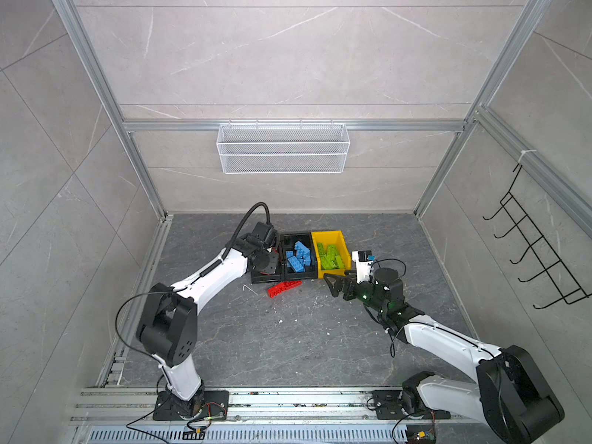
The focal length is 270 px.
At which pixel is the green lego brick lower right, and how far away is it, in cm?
(339, 263), 101.9 cm
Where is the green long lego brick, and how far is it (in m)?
(331, 250), 1.051 m
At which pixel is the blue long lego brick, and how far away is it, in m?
(299, 268), 0.997 m
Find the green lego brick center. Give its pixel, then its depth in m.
(328, 262), 1.034 m
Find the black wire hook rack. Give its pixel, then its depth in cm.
(570, 290), 59.4 cm
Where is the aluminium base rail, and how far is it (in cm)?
(100, 416), 73.5 cm
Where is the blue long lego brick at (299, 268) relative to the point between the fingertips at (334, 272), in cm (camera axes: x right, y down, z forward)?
-10.1, 0.3, 14.2
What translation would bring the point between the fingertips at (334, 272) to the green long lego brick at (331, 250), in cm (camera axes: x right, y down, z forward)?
2.9, -6.0, 19.6
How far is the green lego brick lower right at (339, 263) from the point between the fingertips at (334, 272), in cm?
17.3
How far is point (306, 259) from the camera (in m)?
1.033
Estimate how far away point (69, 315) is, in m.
0.740
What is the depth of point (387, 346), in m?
0.858
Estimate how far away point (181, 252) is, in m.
1.099
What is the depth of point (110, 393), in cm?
78.4
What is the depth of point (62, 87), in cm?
69.6
